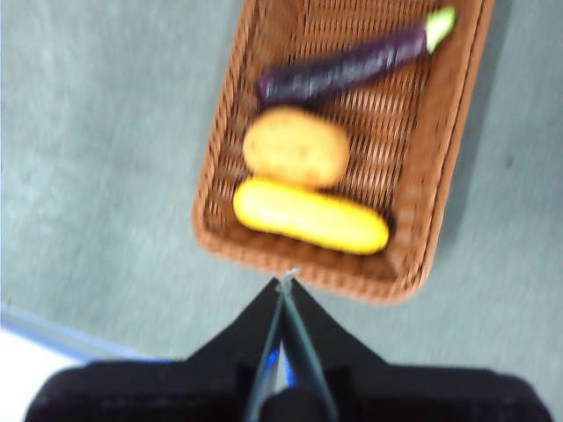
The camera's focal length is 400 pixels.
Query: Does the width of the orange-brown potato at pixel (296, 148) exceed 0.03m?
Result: yes
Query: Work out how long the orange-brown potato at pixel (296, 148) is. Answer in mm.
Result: 87mm
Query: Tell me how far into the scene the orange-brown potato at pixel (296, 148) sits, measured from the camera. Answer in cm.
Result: 31.0cm
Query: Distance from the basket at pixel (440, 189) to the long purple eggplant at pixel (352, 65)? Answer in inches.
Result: 5.0in
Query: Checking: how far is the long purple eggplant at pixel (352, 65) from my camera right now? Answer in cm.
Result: 33.1cm
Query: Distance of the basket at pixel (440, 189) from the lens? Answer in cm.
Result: 28.9cm
